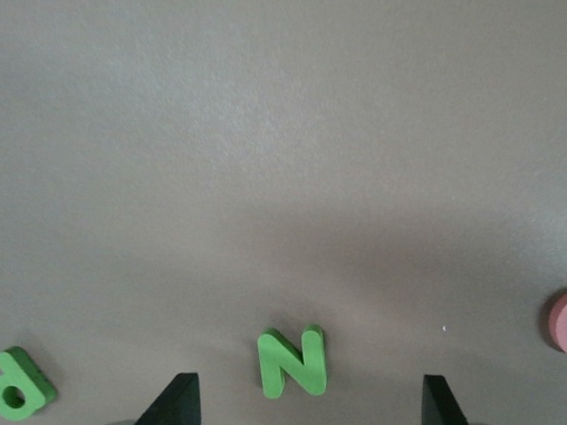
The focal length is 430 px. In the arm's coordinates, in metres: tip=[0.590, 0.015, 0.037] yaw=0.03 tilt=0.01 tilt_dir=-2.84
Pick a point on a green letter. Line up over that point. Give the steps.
Green letter: pixel (280, 357)
Going straight down, the gripper lands at: (315, 367)
Gap right in the image ≈ -0.016 m
Gap up in the image ≈ 0.004 m
Image right, in the arm's axes = (cos(yaw), sin(yaw)) = (cos(0.03), sin(0.03)) = (1.000, 0.030)
Image up, in the arm's axes = (-sin(yaw), cos(yaw)) = (-0.030, 1.000)
Move = gap right · image right + gap up · image up = -0.016 · (1.000, 0.030) + 0.004 · (-0.030, 1.000) = (-0.016, 0.004) m
Target = tip + move = (0.590, 0.015) + (-0.016, 0.004) = (0.574, 0.019) m
Length of the move = √((-0.016)² + 0.004²) = 0.016 m
Already lined up (within 0.02 m)? 0.016 < 0.02, so yes
